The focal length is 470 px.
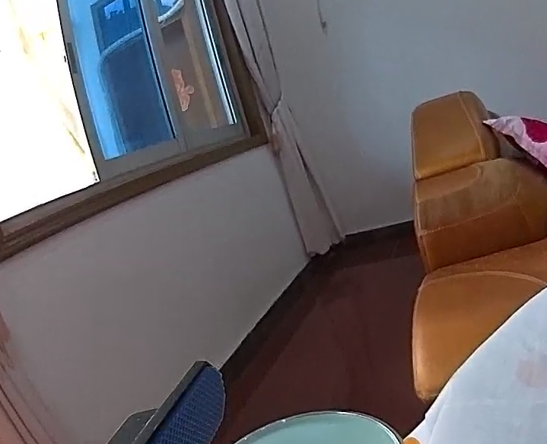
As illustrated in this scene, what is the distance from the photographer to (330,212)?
2839 mm

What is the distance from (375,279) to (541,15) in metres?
1.821

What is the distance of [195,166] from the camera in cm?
202.6

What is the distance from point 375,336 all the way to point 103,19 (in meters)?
1.771

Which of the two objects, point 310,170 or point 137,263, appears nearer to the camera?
point 137,263

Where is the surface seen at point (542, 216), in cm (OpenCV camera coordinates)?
(79.5, -2.1, 123.7)

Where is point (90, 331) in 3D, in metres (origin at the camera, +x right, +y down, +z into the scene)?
(-0.570, 0.318, 1.326)

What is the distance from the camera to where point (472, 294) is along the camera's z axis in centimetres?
104.7

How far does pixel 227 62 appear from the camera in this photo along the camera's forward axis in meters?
2.565

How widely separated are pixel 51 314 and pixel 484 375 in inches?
46.11

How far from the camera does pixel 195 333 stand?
1771mm

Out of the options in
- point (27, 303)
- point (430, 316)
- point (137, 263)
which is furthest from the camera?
point (137, 263)

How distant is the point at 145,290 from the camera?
5.229ft

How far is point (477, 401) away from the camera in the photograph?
0.382 m

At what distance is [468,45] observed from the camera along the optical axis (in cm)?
241.1

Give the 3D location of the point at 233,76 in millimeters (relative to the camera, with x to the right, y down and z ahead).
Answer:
(-250, -815, 2585)

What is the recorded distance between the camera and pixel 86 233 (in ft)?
4.637

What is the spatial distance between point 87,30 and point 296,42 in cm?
146.3

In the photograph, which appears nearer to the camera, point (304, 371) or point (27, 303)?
point (27, 303)

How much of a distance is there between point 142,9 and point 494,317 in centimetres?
191.9

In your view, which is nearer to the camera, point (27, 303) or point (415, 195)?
point (27, 303)

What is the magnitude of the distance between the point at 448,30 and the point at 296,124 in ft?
3.553

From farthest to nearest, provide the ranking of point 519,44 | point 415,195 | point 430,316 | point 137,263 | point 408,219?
point 408,219, point 519,44, point 137,263, point 415,195, point 430,316
